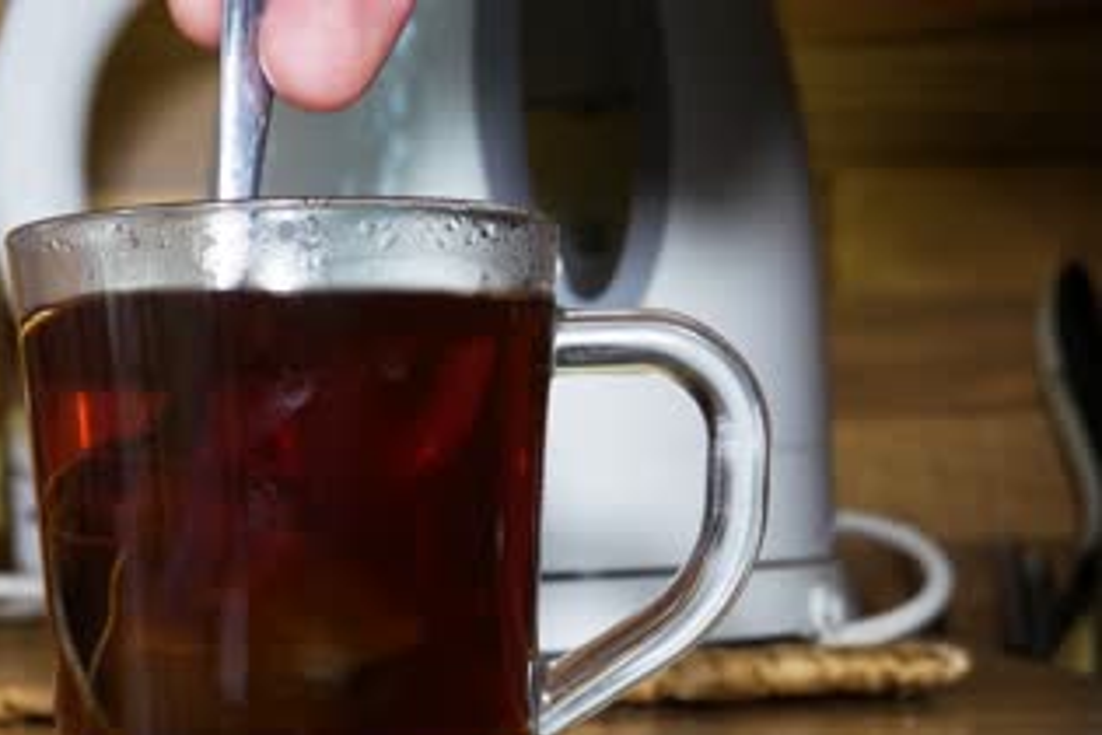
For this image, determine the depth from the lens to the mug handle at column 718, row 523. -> 430 mm
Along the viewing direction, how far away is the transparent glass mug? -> 399 mm
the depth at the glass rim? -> 394 mm
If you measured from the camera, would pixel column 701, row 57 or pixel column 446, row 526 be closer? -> pixel column 446, row 526
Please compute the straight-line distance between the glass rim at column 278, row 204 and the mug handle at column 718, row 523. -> 91 mm
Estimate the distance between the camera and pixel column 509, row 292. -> 412 mm
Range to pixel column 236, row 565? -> 399 mm
